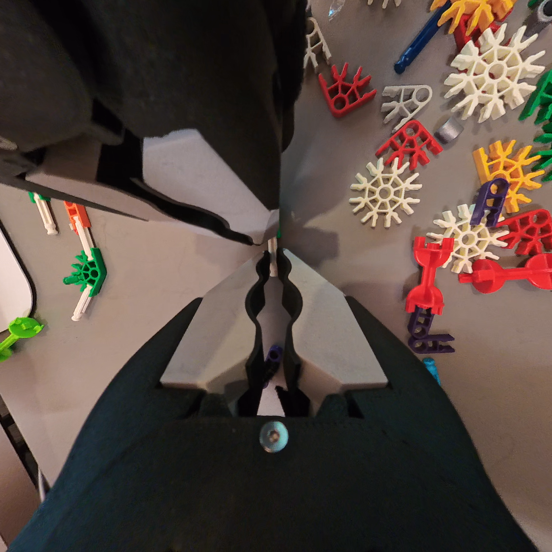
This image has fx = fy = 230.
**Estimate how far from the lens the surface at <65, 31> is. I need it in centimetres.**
Maybe 2.5 cm.

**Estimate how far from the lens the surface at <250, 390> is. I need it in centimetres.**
Maybe 17.0 cm.

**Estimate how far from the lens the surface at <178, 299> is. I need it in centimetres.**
Maybe 17.3 cm.

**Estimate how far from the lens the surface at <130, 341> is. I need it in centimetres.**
Maybe 18.8 cm.

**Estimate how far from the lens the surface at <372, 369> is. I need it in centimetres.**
Maybe 6.7 cm.

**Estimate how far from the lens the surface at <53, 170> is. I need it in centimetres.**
Maybe 6.1 cm.

